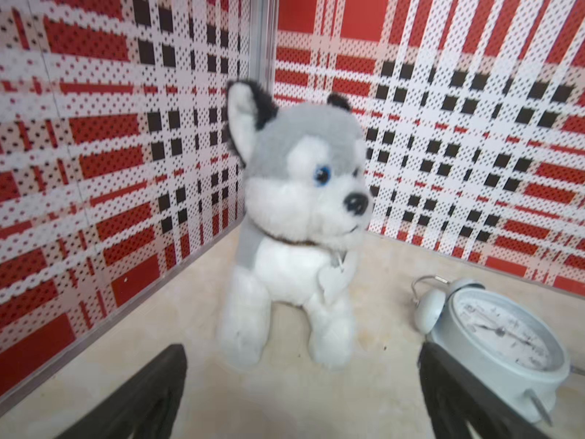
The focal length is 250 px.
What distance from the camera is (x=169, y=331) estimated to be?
261 millimetres

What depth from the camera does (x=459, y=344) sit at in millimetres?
238

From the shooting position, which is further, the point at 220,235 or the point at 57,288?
the point at 220,235

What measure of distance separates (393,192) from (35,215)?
510 millimetres

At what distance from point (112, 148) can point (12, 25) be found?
0.11 metres

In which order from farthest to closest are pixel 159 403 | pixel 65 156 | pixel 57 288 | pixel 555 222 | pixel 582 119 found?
pixel 555 222
pixel 582 119
pixel 57 288
pixel 65 156
pixel 159 403

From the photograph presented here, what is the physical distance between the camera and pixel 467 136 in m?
0.41

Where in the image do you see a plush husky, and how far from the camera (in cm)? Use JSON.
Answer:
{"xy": [299, 228], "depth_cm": 18.6}

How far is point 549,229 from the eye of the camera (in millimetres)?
420

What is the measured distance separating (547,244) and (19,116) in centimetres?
72.3

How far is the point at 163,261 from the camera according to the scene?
14.97 inches

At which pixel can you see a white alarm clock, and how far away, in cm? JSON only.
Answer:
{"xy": [497, 334], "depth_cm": 24.9}

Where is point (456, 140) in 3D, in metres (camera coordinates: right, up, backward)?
(0.286, 0.129, -0.419)

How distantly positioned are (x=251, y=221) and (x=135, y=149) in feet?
0.59

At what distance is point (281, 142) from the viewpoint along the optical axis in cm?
17.3

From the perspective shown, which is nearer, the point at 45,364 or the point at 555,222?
the point at 45,364

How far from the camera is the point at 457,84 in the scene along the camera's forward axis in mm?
387

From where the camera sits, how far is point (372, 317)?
0.994ft

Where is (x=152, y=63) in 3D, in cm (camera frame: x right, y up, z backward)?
(-15.9, 16.7, -28.6)
